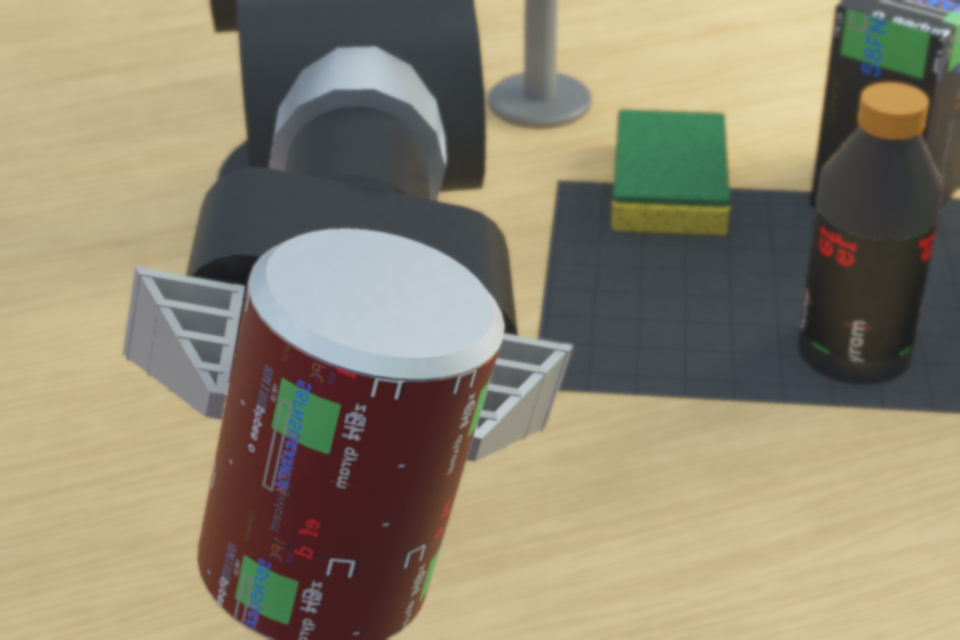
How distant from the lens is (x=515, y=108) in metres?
1.02

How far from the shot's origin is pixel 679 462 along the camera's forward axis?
76.3 centimetres

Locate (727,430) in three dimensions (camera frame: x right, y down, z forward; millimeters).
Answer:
(120, 54, 781)

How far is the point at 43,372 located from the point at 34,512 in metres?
0.11

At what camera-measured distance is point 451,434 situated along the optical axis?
45.2 cm

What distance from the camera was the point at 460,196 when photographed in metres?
0.96

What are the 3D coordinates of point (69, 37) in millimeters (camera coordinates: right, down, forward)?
(-289, -199, 1131)

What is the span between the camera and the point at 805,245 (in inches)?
35.79

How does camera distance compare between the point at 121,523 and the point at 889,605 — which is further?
the point at 121,523

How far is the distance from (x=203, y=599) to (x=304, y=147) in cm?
21.4

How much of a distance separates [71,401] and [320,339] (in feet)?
1.35

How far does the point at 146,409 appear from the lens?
800mm

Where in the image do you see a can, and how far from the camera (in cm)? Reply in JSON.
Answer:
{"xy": [344, 434], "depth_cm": 43.8}

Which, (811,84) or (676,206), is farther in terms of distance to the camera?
(811,84)

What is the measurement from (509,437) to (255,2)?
9.78 inches

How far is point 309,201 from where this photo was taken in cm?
55.1

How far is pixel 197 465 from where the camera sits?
765 mm

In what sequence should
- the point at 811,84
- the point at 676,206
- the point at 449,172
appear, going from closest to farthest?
1. the point at 449,172
2. the point at 676,206
3. the point at 811,84
